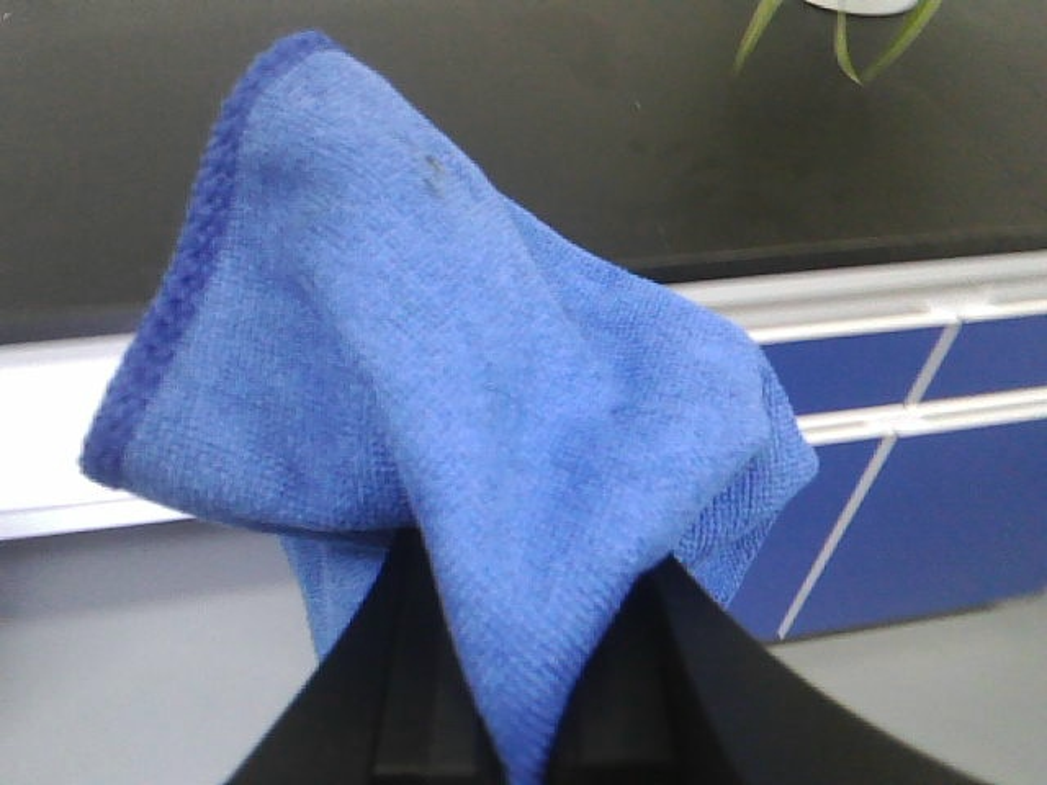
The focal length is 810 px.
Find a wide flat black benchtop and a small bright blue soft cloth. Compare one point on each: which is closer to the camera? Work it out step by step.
Wide flat black benchtop: at (540, 148), depth ≈ 65.6 cm
Small bright blue soft cloth: at (473, 393), depth ≈ 10.2 cm
Comparison: 10.2 < 65.6
Closer: small bright blue soft cloth
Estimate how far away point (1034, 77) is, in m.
0.779
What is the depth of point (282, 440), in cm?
10.9
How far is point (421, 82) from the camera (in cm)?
72.6
